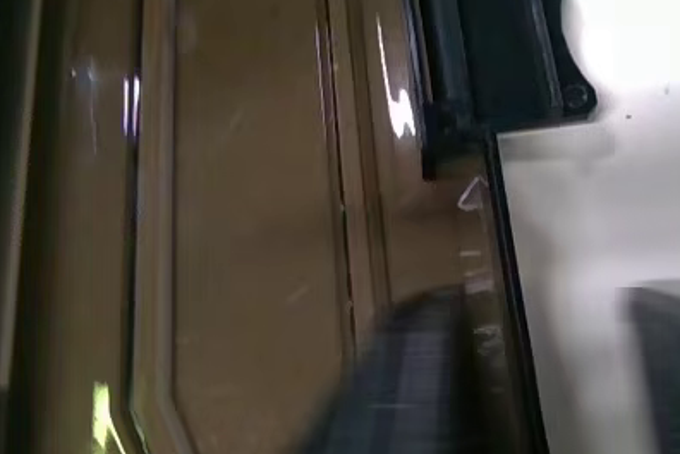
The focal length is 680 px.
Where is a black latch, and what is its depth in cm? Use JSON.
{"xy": [493, 67], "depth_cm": 10.6}
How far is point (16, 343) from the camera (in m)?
0.098
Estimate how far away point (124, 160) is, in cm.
10.8
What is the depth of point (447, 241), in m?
0.101
